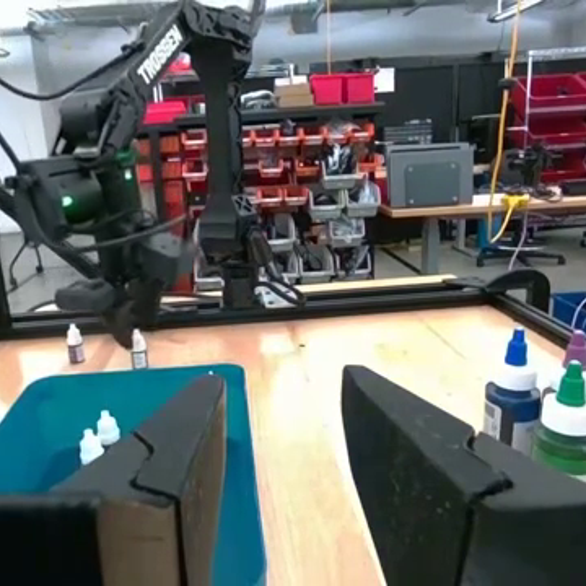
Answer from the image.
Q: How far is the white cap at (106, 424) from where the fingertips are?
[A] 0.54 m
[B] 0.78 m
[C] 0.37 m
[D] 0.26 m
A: C
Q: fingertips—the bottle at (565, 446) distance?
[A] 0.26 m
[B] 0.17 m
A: A
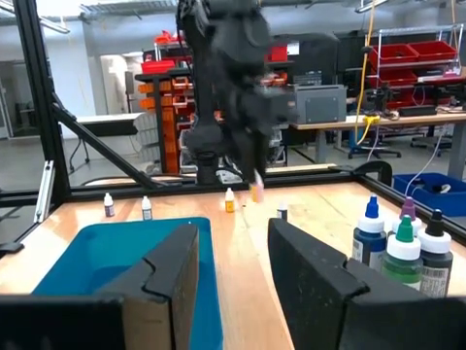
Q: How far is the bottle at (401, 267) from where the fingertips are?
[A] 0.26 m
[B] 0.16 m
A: A
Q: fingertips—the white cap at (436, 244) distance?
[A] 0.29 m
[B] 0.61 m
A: A
